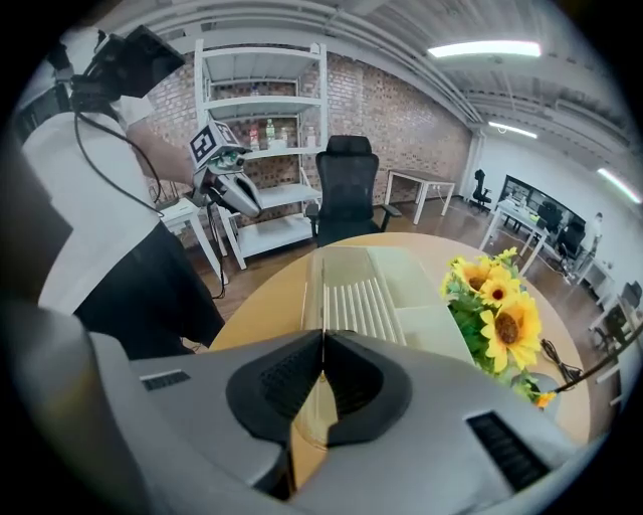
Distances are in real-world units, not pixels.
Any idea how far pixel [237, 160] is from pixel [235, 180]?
The 3D distance between pixel [237, 160] and pixel [235, 180] comes to 0.04 metres.
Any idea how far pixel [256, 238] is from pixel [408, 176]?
The 3D distance between pixel [256, 238] and pixel [408, 176] comes to 2.35 metres.
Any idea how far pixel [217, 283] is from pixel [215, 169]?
The 3D distance between pixel [217, 283] and pixel [215, 169] comes to 1.47 metres.
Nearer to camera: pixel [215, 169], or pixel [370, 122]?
Measured from the camera, the closer of pixel [215, 169] and pixel [370, 122] is pixel [215, 169].
